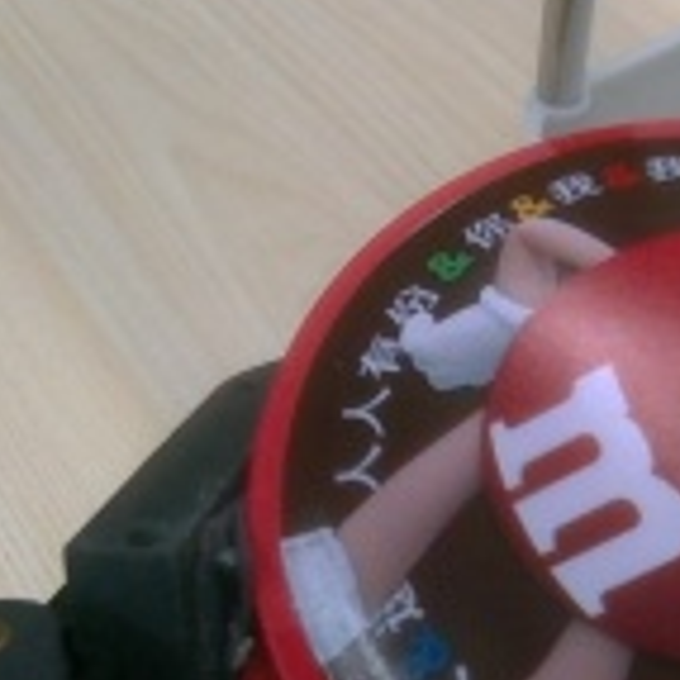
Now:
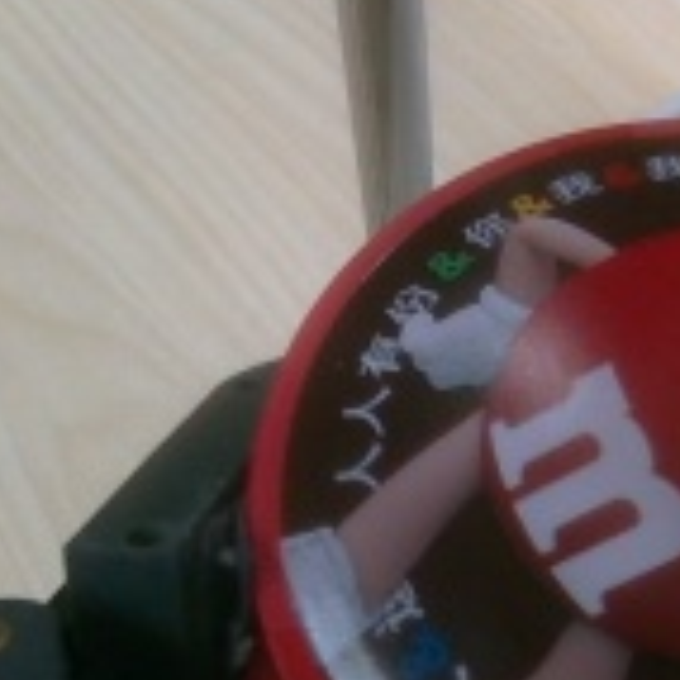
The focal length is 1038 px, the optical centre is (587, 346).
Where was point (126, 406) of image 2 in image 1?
[306, 239]
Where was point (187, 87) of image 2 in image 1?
[334, 22]
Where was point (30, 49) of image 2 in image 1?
out of view
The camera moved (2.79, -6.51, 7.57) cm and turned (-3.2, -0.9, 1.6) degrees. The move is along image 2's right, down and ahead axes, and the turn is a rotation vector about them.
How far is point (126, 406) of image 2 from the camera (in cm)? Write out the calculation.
In image 1: (306, 239)
Lens distortion: small
Without the rotation = (306, 239) rotated by (3.2, 0.9, -1.6) degrees = (318, 188)
Shift in y = 188 - 406 = -218 px
Pixels from centre = 188 - 346 = -158 px
Depth = (focal length · move down - pixels from centre · move ahead) / shift = (1038 · (-6.51) - (-158) · 7.57) / (-218) = (-6757.38 - (-1196.06)) / (-218) = -5561.32 / (-218) = 25.5 cm
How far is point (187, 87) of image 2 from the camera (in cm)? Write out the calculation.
In image 1: (334, 22)
Lens distortion: small
Without the rotation = (334, 22) rotated by (3.2, 0.9, -1.6) degrees = (337, -34)
Shift in x = 337 - 187 = 150 px
Pixels from centre = 337 - 587 = -250 px
Depth = (focal length · move right - pixels from centre · move ahead) / shift = (1038 · 2.79 - (-250) · 7.57) / 150 = (2896.02 - (-1892.5)) / 150 = 4788.52 / 150 = 31.9 cm
